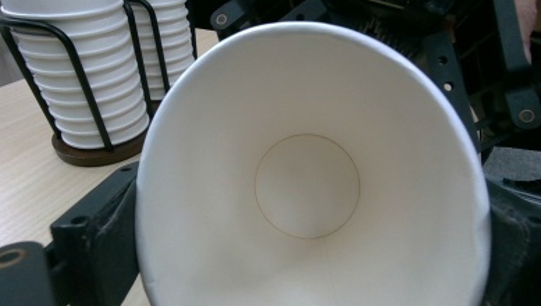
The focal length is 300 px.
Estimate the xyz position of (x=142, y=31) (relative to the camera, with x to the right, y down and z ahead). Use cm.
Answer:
(-12.7, -12.1, 29.4)

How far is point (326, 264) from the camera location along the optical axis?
0.101 meters

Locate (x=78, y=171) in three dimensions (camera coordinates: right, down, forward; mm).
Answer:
(-179, 18, 276)

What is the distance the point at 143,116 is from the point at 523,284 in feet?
1.009

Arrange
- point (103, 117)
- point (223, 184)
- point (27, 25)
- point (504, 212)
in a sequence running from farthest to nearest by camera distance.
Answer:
point (103, 117), point (27, 25), point (223, 184), point (504, 212)

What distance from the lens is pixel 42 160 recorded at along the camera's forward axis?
0.288 metres

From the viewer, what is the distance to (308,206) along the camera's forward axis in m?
0.118

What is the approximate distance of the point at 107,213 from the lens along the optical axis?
6.5 cm

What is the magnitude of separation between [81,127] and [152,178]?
23.6 centimetres

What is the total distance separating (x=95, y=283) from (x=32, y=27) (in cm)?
23.3

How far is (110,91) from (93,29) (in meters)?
0.052

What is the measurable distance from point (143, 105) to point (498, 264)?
0.304m

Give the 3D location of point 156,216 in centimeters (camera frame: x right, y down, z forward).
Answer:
(-2.9, 1.6, 7.7)

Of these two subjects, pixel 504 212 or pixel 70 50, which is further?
pixel 70 50

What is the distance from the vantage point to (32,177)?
269 millimetres

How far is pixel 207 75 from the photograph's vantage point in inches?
2.96

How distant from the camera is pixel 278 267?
10.2 centimetres

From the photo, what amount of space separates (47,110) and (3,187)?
77mm

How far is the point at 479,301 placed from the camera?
0.207ft

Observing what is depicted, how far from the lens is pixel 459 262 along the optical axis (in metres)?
0.067

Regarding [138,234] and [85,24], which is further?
[85,24]

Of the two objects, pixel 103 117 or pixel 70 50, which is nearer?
pixel 70 50

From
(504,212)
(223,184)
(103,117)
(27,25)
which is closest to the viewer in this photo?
(504,212)
